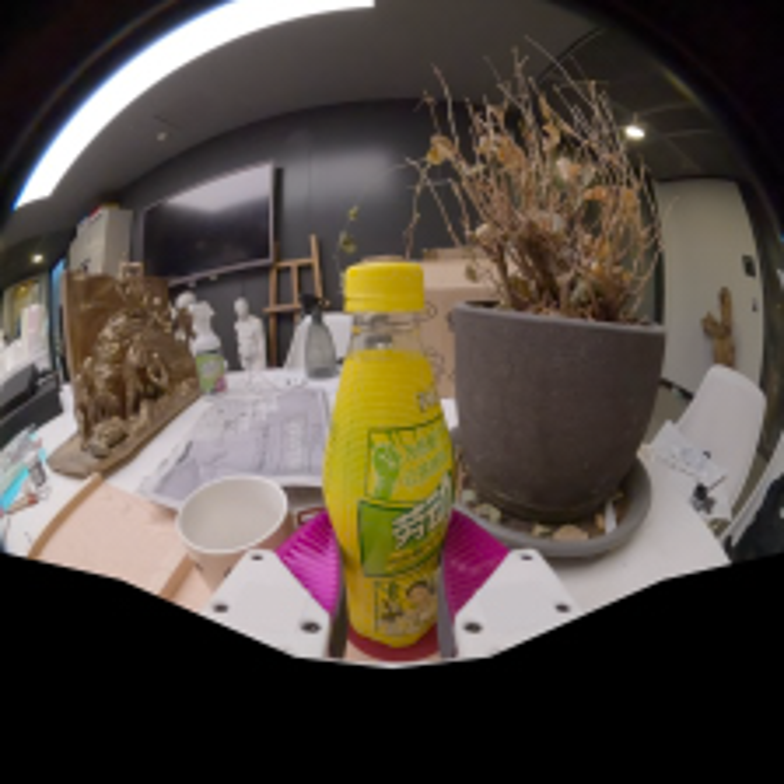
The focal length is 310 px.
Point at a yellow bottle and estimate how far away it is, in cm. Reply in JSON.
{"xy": [386, 460], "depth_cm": 10.0}
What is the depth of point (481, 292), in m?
0.509
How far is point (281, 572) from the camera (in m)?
0.086
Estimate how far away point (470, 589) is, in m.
0.080
